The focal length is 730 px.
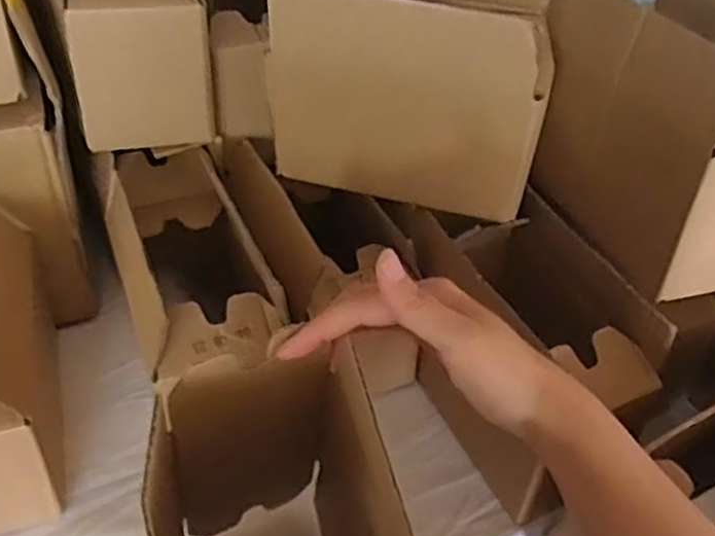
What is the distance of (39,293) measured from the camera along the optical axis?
584 millimetres

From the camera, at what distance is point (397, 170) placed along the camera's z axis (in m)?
0.51

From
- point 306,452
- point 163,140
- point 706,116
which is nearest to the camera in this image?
point 706,116

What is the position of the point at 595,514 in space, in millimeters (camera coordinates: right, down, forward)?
(107, 111, 328)

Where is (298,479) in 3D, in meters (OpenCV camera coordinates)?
(-0.040, 0.146, 0.509)

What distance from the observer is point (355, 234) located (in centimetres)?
68.3

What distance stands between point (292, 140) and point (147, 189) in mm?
133

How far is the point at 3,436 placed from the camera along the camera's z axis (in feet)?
1.44

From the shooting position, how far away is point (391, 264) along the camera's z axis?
0.34 m

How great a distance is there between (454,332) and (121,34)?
13.03 inches

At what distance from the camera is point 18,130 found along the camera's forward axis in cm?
51.0

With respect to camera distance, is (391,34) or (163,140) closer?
(391,34)

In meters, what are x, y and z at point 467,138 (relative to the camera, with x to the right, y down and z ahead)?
(0.072, -0.085, 0.473)

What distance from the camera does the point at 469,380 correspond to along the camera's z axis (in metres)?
0.33

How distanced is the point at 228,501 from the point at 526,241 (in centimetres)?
28.9

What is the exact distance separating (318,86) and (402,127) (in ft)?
0.20

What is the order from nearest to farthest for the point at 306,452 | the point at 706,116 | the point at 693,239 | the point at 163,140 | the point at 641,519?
the point at 641,519 → the point at 706,116 → the point at 693,239 → the point at 306,452 → the point at 163,140

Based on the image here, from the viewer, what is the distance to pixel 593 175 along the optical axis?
1.613 ft

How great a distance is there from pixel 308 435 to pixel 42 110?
291 mm

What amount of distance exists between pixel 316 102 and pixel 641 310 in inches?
10.05

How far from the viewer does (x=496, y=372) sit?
330 mm

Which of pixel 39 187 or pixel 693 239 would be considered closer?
pixel 693 239

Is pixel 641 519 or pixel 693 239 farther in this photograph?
pixel 693 239
